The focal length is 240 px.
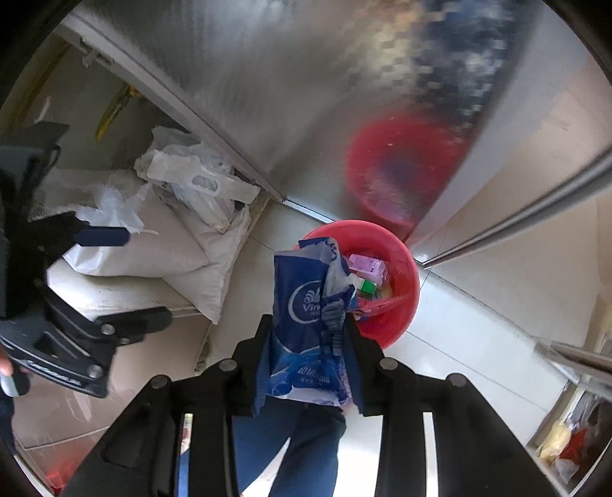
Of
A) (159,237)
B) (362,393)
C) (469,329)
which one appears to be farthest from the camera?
(469,329)

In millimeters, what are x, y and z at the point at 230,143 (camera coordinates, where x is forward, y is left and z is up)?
(255, 103, 146)

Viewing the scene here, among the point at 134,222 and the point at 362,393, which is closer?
the point at 362,393

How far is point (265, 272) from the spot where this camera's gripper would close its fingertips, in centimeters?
49.5

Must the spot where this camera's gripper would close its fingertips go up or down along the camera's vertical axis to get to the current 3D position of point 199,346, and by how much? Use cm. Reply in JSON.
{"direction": "down", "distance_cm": 20.4}

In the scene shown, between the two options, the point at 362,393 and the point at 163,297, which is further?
the point at 163,297

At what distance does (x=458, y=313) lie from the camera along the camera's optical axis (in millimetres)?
497

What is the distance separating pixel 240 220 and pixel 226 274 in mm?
127

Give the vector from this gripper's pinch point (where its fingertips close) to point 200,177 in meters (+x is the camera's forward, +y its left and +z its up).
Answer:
(0.221, 0.193, 0.176)

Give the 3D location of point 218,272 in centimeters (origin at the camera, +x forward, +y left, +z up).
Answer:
(48.4, 20.7, -3.3)

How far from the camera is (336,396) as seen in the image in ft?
0.330

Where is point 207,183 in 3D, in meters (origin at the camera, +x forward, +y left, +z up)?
(0.364, 0.185, 0.132)

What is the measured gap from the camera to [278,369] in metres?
0.101

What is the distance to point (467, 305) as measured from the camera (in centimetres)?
49.1

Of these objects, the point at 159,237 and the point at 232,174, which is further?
the point at 232,174

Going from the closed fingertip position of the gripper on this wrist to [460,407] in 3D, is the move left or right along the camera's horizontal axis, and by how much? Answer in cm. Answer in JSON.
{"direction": "right", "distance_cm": 4.8}

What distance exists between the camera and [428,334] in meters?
0.511

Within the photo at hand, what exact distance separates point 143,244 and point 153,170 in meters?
0.124

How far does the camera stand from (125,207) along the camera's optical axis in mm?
266

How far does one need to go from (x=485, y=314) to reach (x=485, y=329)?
1.72 inches

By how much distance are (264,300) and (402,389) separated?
0.570 m

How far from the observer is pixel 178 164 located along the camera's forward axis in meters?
0.308

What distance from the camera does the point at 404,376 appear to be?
0.066m

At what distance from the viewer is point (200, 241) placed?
1.525 ft

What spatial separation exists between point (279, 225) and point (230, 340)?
36.3 centimetres

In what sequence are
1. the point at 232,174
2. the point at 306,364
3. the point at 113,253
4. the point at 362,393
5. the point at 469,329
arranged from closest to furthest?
the point at 362,393 < the point at 306,364 < the point at 113,253 < the point at 232,174 < the point at 469,329

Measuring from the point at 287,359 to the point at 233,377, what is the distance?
0.113ft
